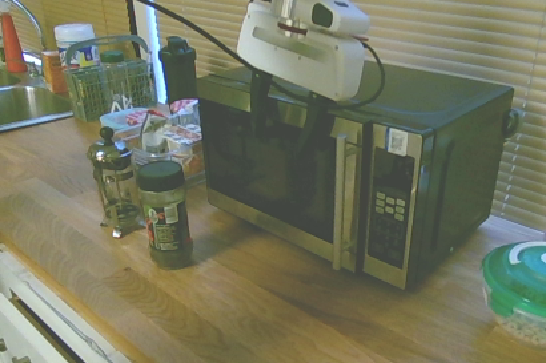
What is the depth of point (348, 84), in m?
0.641
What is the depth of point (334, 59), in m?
0.634
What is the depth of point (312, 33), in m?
0.638
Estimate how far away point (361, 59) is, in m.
0.644
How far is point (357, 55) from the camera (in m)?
0.636
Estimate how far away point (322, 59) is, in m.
0.652
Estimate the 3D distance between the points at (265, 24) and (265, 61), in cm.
4.7
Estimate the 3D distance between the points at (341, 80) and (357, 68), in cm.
2.8
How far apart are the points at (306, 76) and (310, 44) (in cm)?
3.8
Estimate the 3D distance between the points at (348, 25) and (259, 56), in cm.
15.6
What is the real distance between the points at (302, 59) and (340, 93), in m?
0.073
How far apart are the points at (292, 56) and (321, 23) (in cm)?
7.4
